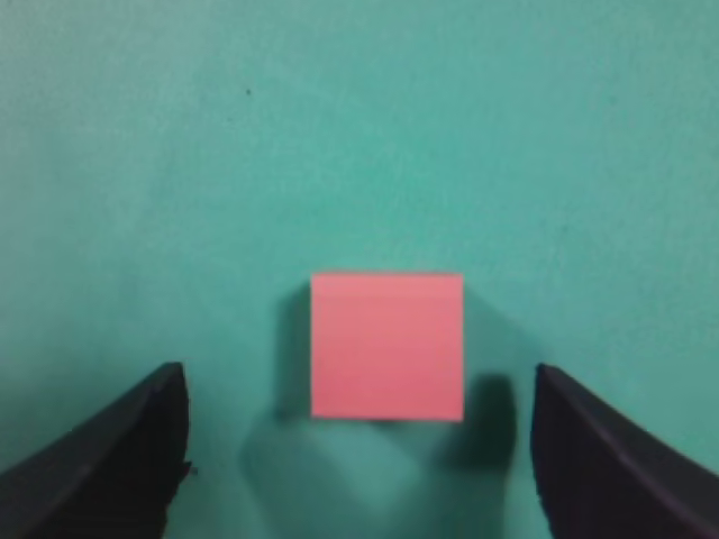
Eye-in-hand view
The spot at pixel <262, 432> is less than 280mm from camera, true? Return a boolean.
True
From the spot at pixel <69, 481>, how far is the spot at pixel <621, 467>?
Around 91mm.
Depth reading at the spot at pixel <621, 467>?
Around 94mm.
Determine whether the spot at pixel <69, 481> is positioned at a distance of less than 190mm from the camera. Return a boolean.
True
